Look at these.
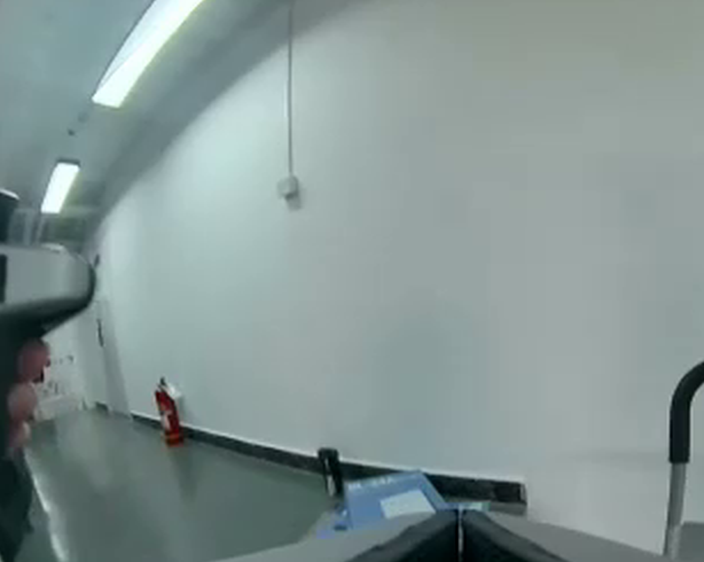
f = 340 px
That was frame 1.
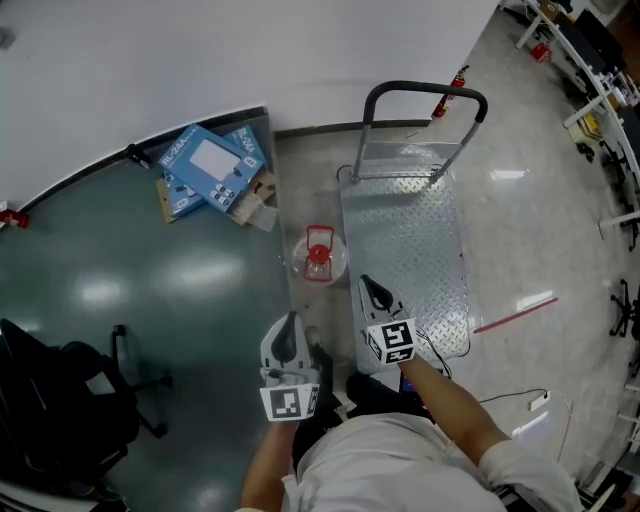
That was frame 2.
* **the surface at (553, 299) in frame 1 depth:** 33.0 in.
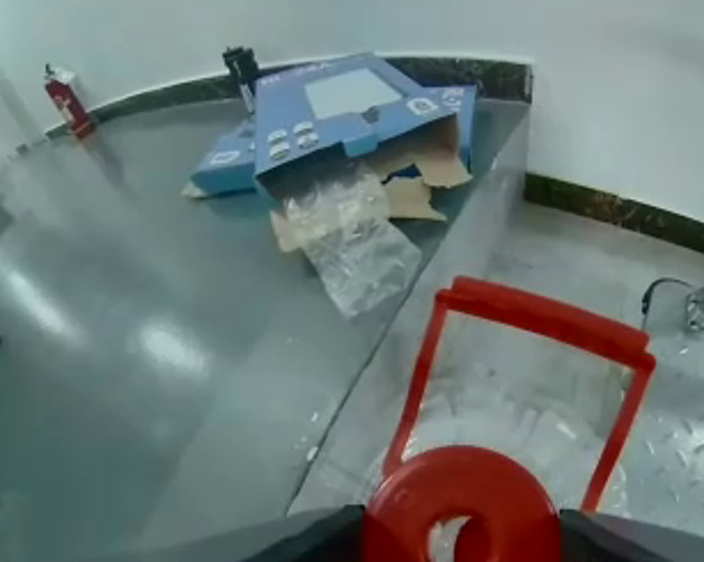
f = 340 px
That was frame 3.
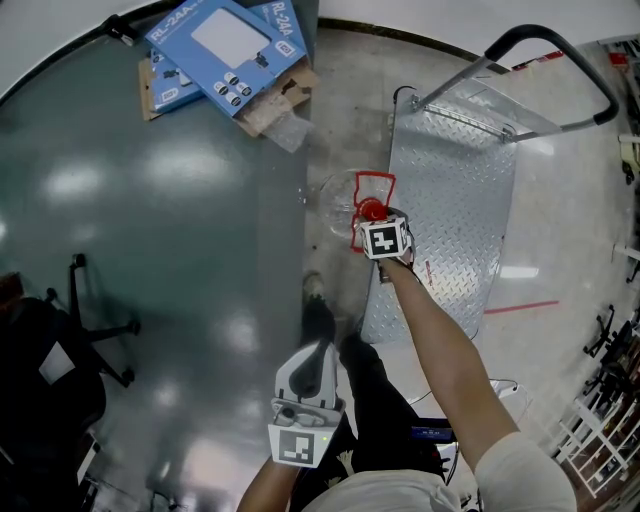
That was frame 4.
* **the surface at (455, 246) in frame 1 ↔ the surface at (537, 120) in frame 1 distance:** 17.8 in.
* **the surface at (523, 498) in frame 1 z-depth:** 33.5 in.
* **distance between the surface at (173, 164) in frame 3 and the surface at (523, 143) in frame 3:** 34.4 in.
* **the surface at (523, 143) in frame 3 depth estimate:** 27.9 in.
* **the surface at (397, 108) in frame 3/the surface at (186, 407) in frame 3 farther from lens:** The surface at (397, 108) in frame 3.
